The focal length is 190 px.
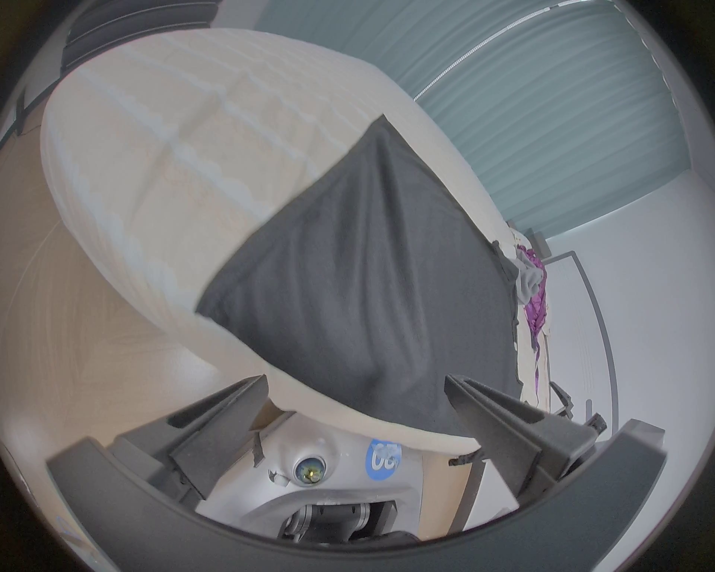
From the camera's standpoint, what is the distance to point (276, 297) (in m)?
0.11

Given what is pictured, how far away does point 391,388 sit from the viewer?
144mm

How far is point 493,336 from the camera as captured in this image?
1.027ft

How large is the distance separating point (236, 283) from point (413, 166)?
342 mm

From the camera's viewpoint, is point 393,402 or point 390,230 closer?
point 393,402

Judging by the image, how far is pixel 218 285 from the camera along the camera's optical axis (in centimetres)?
9.4

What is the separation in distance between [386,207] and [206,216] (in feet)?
0.56

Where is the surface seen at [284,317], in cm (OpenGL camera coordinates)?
(-4.3, -1.9, -11.0)

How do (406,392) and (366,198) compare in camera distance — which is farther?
(366,198)

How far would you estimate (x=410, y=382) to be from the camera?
158 mm

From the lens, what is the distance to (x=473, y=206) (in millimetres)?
541

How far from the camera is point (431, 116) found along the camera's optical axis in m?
1.09

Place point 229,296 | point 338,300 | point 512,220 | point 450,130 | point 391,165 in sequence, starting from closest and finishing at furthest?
point 229,296 → point 338,300 → point 391,165 → point 450,130 → point 512,220

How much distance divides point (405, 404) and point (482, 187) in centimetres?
136.0

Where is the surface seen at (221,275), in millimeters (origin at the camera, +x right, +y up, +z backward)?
(-78, 6, -97)

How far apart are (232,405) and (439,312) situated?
0.698 ft

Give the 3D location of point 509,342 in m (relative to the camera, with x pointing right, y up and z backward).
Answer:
(0.361, -0.134, -0.376)

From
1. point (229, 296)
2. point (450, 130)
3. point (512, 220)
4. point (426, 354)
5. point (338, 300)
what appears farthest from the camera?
point (512, 220)

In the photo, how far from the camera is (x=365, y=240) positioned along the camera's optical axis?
0.557 feet

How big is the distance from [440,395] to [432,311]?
9.2 cm

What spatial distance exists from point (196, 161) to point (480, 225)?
62.9 centimetres

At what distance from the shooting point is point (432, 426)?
0.16 m

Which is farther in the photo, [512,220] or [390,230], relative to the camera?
[512,220]
